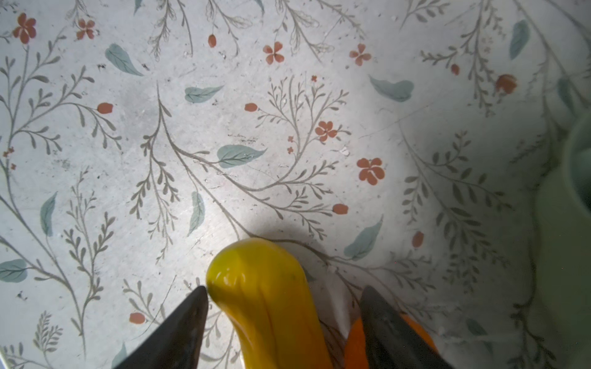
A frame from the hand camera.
### how far is the yellow oblong fruit at (257, 283) away from the gripper tips
0.6 inches

